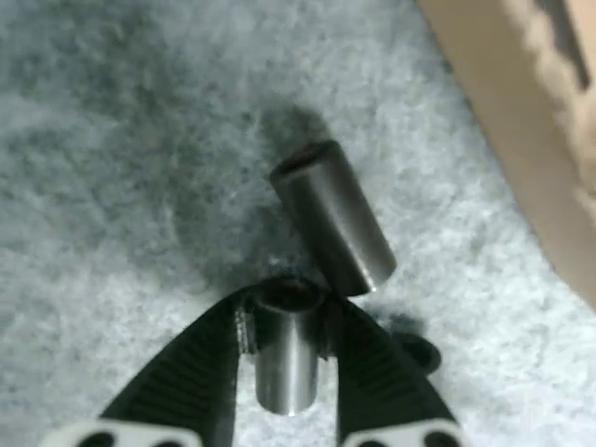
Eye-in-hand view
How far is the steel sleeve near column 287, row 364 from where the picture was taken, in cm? 10.3 cm
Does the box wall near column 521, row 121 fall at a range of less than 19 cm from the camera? Yes
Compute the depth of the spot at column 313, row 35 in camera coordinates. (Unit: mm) 85 mm
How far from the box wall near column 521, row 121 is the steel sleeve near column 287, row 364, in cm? 7.5 cm
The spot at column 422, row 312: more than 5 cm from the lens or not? Yes
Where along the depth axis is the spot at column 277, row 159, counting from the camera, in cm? 9.7 cm
